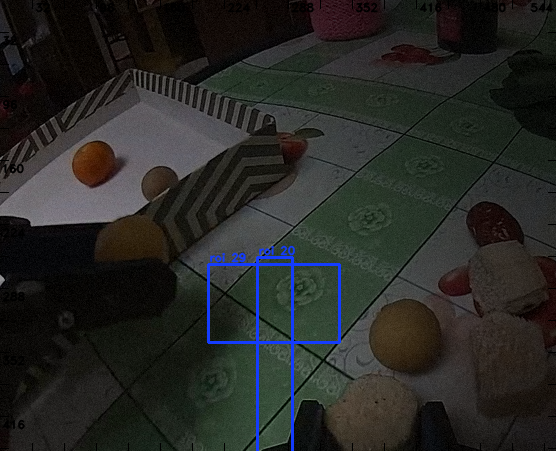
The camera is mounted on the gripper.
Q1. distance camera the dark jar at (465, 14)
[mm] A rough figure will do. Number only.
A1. 304

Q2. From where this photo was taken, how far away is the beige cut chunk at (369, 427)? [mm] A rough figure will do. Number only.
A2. 99

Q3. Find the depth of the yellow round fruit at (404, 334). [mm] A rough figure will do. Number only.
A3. 116

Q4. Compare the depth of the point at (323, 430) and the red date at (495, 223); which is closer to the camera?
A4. point at (323, 430)

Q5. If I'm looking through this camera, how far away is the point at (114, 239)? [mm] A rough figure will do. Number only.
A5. 129

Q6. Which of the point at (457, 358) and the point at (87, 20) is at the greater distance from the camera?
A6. point at (87, 20)

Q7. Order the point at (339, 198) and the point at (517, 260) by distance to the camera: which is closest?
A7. point at (517, 260)

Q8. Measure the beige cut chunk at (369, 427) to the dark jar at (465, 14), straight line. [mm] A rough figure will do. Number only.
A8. 342

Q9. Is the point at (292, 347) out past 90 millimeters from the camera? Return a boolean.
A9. true

